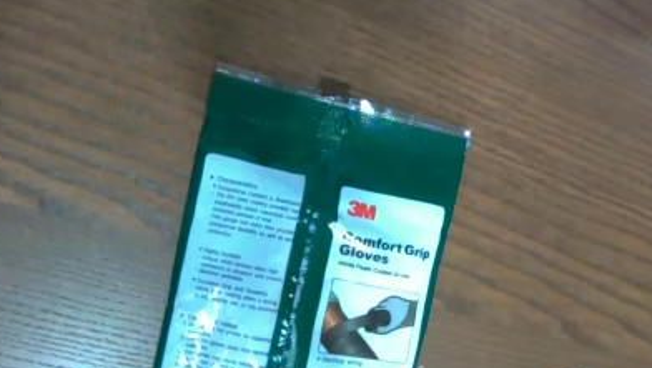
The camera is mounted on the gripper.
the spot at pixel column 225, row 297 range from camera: 10 inches
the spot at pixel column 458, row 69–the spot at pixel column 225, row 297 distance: 7 inches
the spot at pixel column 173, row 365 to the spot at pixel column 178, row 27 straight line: 7 inches
